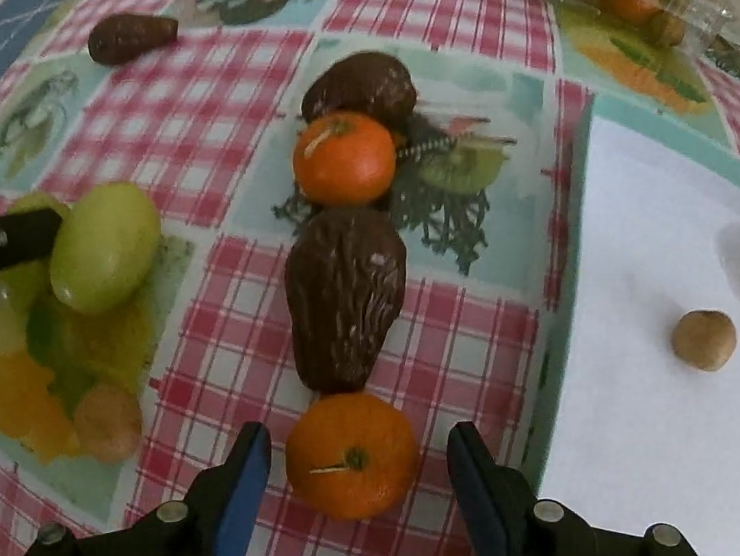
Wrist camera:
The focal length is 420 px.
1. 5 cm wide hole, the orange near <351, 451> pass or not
yep
